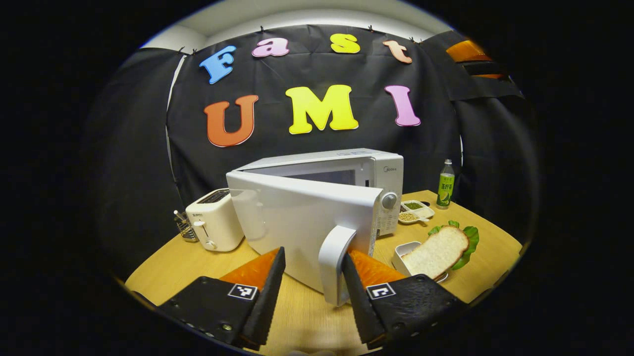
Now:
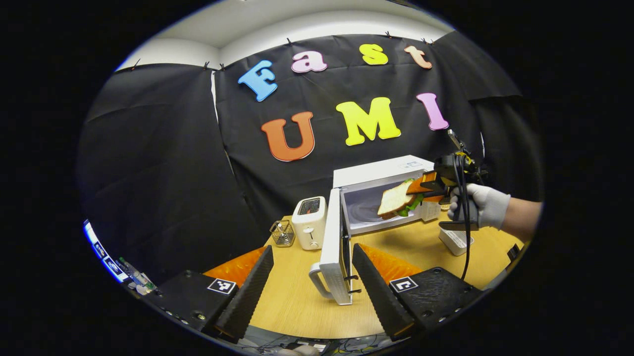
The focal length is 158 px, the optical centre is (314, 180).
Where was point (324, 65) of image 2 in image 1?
[285, 50]
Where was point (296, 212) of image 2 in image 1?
[198, 201]
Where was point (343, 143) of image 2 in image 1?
[286, 131]
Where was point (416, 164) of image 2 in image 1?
[363, 153]
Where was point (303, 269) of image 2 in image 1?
[192, 271]
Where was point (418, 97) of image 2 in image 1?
[387, 88]
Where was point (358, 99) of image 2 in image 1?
[313, 85]
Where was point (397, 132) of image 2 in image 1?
[354, 124]
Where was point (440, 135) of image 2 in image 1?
[408, 132]
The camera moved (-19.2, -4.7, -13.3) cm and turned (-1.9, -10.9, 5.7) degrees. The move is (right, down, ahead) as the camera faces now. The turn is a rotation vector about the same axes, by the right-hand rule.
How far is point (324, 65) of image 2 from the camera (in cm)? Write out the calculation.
Match in image 1: (285, 50)
Lens distortion: too large to triangulate
Estimated depth ≈ 72.3 cm
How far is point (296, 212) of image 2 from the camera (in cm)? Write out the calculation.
Match in image 1: (198, 201)
Lens distortion: too large to triangulate
Estimated depth ≈ 56.6 cm
